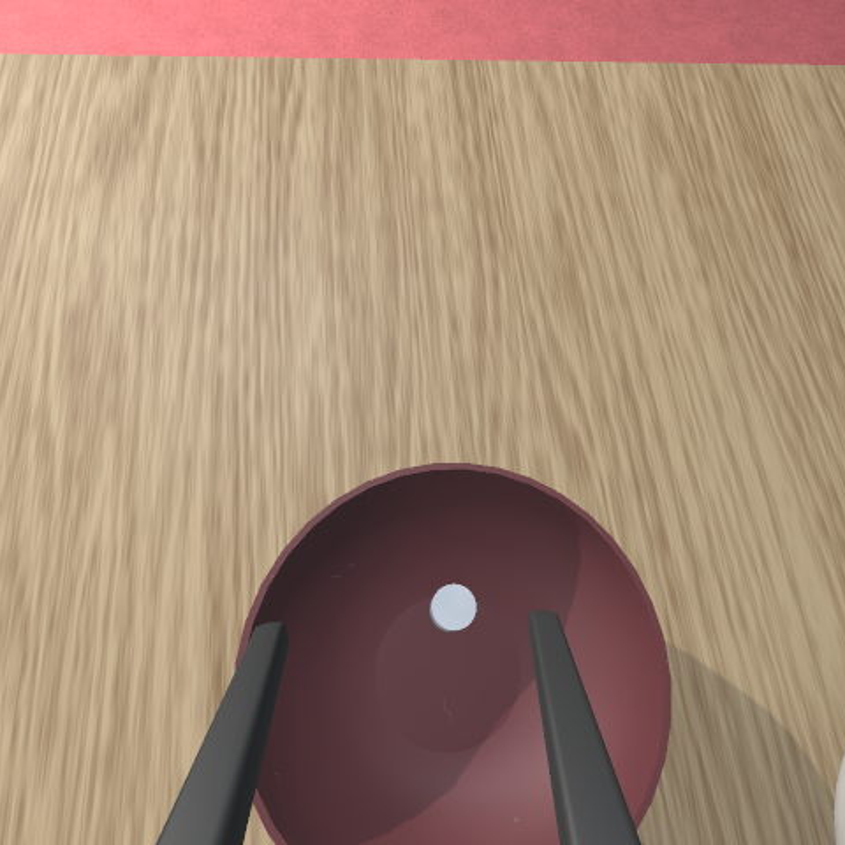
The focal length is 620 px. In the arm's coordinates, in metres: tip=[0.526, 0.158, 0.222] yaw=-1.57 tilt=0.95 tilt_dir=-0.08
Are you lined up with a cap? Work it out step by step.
Cap: pixel (453, 608)
Spot straight below the gripper: (399, 651)
Offset right in the picture ~ 0.024 m
Offset up in the picture ~ 0.018 m
Picture right, in the arm's axes = (cos(yaw), sin(yaw)) = (cos(-1.57), sin(-1.57)) = (0.001, -1.000)
Picture up, in the arm's axes = (-sin(yaw), cos(yaw)) = (1.000, 0.001)
Move = offset right * picture right + offset up * picture up = 0.024 * (0.001, -1.000) + 0.018 * (1.000, 0.001) = (0.018, -0.024) m
Target = tip + move = (0.526, 0.158) + (0.018, -0.024) = (0.544, 0.134) m
Length of the move = sqrt(0.018**2 + (-0.024)**2) = 0.030 m
Lined up (within 0.02 m)? 0.030 >= 0.02, so no
